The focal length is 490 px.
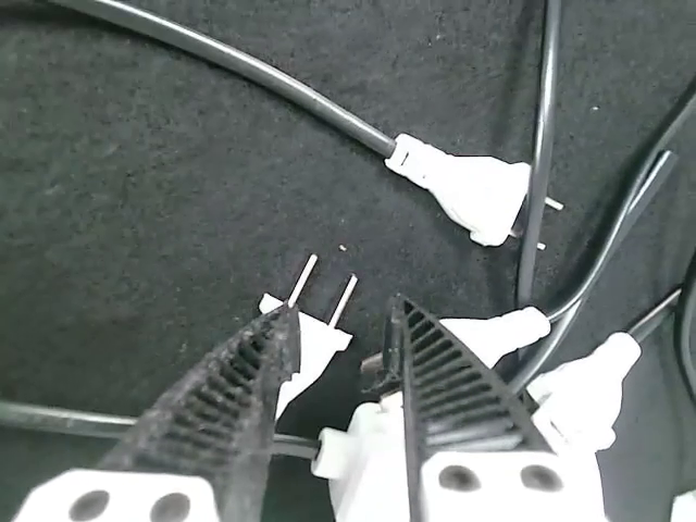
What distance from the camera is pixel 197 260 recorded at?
12.2cm

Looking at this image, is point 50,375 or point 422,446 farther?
point 50,375

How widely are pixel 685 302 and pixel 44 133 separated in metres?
0.20

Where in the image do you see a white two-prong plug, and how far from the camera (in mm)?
(315, 340), 133 mm

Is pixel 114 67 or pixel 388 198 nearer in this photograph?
pixel 114 67

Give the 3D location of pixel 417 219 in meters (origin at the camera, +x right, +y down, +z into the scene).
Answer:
(0.021, -0.010, 0.138)

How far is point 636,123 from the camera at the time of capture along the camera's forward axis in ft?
0.52

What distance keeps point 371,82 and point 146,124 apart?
57mm

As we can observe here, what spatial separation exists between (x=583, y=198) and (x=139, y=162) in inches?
5.07

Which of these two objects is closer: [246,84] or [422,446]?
[422,446]

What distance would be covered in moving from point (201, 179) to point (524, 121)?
0.09m

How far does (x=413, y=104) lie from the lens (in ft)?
0.44

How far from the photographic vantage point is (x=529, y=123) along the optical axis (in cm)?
14.6

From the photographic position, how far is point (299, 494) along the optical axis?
13.8 cm

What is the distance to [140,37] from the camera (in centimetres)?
11.2

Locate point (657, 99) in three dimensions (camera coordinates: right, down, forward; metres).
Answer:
(0.102, -0.050, 0.159)

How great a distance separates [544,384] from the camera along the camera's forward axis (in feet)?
0.49

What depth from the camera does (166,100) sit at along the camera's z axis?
0.12 meters
